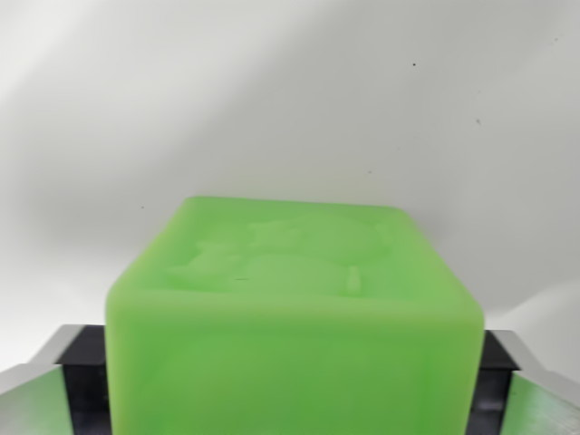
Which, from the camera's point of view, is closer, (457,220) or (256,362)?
(256,362)

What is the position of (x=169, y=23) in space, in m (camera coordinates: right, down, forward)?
(-0.028, -0.043, 0.101)

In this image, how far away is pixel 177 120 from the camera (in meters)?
0.108

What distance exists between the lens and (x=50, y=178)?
0.366 feet

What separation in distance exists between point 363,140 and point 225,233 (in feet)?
0.134

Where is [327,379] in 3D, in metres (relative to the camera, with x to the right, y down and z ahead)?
(0.005, 0.025, 0.072)

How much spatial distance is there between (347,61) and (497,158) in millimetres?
43

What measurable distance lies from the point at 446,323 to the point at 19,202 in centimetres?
10.2

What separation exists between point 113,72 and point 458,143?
81 millimetres

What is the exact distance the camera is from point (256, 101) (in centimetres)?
10.6

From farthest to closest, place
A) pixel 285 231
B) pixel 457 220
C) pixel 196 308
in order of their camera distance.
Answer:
pixel 457 220 > pixel 285 231 > pixel 196 308

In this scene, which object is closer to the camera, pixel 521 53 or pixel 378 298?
pixel 378 298

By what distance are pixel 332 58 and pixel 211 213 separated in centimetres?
4.4

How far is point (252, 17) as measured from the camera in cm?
10.1

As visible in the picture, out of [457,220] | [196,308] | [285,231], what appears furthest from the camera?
[457,220]

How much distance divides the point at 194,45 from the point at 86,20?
0.024m

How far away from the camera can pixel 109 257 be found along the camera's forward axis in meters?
0.118

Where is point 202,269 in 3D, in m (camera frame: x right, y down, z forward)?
(-0.016, 0.009, 0.078)

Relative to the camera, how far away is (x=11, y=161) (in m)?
0.110

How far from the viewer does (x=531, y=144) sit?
0.358 feet

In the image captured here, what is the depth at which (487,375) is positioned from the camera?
0.089m

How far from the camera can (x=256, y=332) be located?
0.070 metres

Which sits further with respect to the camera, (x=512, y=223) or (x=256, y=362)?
(x=512, y=223)
